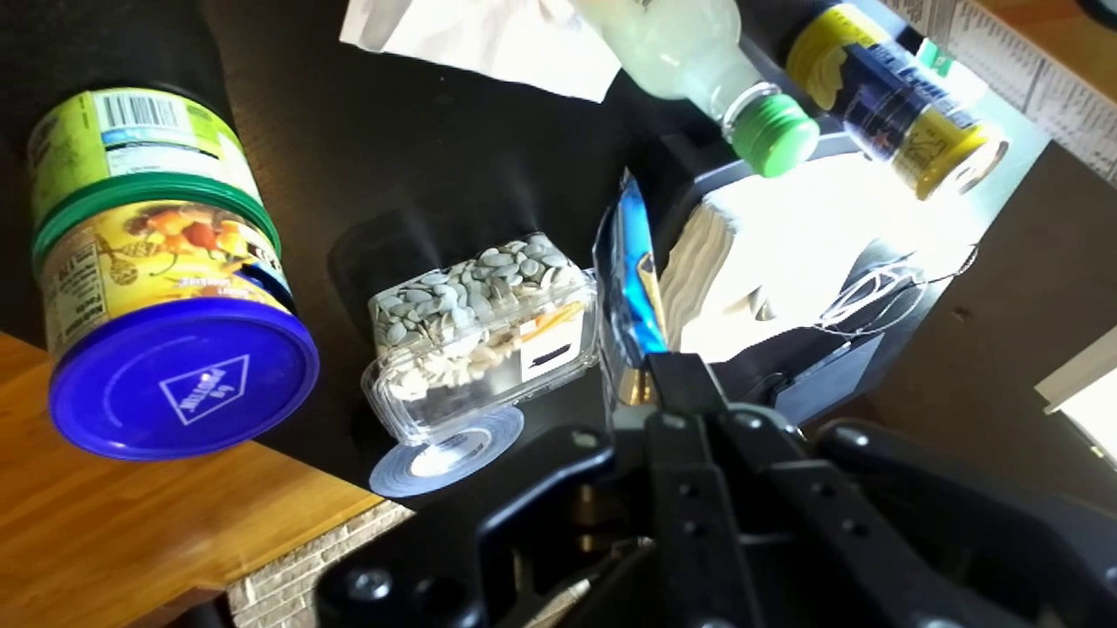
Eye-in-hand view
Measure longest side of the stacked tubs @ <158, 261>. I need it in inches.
6.0 inches.
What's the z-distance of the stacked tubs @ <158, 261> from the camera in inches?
8.8 inches.
